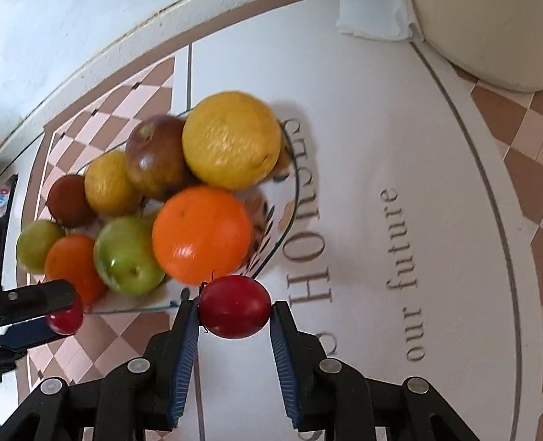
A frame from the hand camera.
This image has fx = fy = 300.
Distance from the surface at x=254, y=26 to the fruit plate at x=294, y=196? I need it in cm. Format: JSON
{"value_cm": 23.4}
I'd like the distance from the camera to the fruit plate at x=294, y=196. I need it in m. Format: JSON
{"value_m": 0.175}
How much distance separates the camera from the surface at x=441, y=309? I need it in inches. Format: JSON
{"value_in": 6.0}
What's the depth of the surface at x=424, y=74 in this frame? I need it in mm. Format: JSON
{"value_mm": 199}
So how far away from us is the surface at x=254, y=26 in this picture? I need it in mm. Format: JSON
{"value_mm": 283}
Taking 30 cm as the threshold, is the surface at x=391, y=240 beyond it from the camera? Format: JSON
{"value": false}
